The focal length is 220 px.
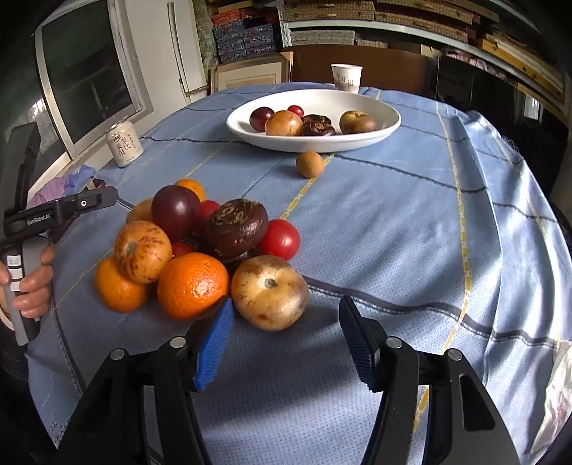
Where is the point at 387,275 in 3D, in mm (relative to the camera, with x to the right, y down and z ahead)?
(69, 22, 140)

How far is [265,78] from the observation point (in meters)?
1.118

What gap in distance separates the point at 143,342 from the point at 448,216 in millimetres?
276

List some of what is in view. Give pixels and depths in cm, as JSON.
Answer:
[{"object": "tablecloth", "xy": [393, 250], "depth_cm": 15.2}, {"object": "dish", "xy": [375, 132], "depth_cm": 20.3}, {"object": "can", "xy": [124, 144], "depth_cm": 30.4}, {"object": "single fruit", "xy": [309, 164], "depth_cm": 20.2}, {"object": "paper cup", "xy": [346, 78], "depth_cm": 37.6}]

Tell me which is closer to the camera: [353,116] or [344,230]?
[344,230]

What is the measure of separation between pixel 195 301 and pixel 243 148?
237 mm

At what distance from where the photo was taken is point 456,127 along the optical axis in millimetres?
301

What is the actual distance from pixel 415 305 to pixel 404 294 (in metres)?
0.011

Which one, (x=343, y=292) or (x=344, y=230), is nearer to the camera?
(x=343, y=292)

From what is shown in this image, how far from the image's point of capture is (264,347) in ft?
0.388

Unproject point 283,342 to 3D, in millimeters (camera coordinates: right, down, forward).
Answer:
(-2, 57, 119)

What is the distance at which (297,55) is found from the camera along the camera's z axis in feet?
3.236

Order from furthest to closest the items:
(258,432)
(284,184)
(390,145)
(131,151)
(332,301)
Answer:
(131,151)
(390,145)
(284,184)
(332,301)
(258,432)

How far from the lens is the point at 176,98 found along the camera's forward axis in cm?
115.2

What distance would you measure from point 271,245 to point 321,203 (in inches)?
2.99

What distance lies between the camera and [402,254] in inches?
5.89

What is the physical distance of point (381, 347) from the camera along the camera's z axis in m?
0.073

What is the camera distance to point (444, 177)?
20.6cm
